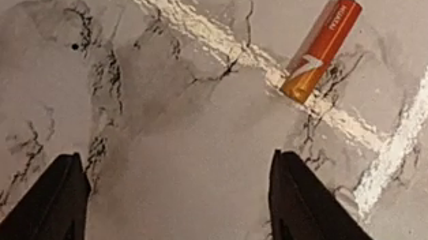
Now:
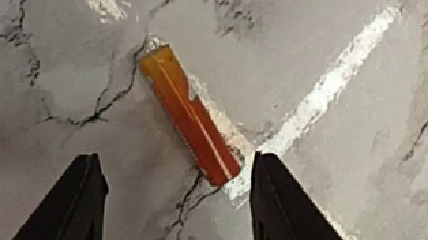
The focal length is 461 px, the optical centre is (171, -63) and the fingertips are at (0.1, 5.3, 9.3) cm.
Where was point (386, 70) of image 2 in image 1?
out of view
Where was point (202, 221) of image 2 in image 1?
[326, 136]
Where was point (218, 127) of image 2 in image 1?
[320, 58]
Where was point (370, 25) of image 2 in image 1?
out of view
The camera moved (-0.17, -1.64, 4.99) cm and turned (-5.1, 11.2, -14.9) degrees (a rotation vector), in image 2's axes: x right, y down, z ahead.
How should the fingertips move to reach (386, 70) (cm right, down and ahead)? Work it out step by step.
Match in image 1: out of view, so can't triangulate
Depth ≈ 13.7 cm
Right of the camera ≈ 7.1 cm
Down from the camera ≈ 4.4 cm
Offset = (right, down, depth) - fingertips = (7.1, 4.4, 13.7) - (0.1, 5.3, 9.3) = (7.0, -0.9, 4.4) cm
Is that point where the fingertips would close? no
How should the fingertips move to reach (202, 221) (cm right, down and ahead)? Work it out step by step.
Match in image 1: (326, 136)
Lens distortion: too large to triangulate
Depth ≈ 12.0 cm
Right of the camera ≈ 0.9 cm
Down from the camera ≈ 8.5 cm
Offset = (right, down, depth) - fingertips = (0.9, 8.5, 12.0) - (0.1, 5.3, 9.3) = (0.8, 3.2, 2.7) cm
Is that point where the fingertips would close? no
